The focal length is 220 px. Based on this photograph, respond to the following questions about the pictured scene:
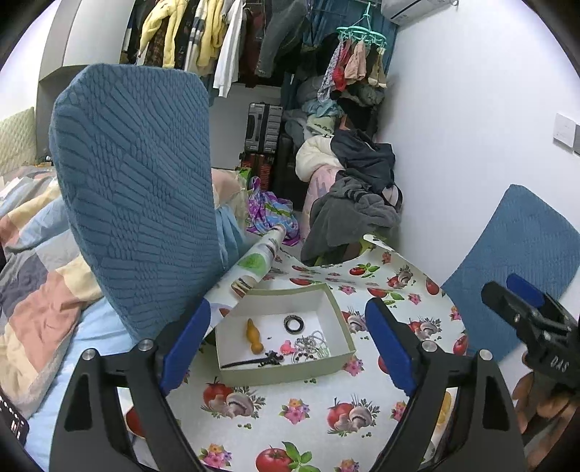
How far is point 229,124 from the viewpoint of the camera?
2.012 metres

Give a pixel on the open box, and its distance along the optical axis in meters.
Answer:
[286, 368], 0.330 meters

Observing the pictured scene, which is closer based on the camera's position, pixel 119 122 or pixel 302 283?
pixel 119 122

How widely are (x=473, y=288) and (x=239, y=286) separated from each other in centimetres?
66.2

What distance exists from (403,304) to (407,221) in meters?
0.598

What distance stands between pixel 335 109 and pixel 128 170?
5.164ft

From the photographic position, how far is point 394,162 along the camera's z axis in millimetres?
1234

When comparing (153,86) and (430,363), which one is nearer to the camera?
(430,363)

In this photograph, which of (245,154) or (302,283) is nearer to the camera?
(302,283)

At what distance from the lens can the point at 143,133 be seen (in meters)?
0.213

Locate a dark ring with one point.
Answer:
(291, 323)

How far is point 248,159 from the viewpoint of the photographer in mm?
1671

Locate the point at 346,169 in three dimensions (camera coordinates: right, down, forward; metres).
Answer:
(0.318, -0.383, 1.154)

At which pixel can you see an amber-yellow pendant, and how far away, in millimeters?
(253,335), 453 millimeters

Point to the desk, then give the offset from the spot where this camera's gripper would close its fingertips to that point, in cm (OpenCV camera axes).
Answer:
[283, 410], offset (-0.9, 29.0, 20.3)

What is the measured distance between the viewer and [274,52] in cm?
95.3

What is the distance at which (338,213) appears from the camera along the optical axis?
3.223 feet

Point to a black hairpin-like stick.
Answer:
[253, 361]

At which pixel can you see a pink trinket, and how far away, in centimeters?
[288, 348], 45.1 centimeters

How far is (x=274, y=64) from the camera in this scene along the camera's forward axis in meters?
1.126

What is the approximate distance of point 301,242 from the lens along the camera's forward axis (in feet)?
4.946

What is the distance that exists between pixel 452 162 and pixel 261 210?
1221 mm

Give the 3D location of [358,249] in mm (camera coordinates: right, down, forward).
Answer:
(324, 44, 993)
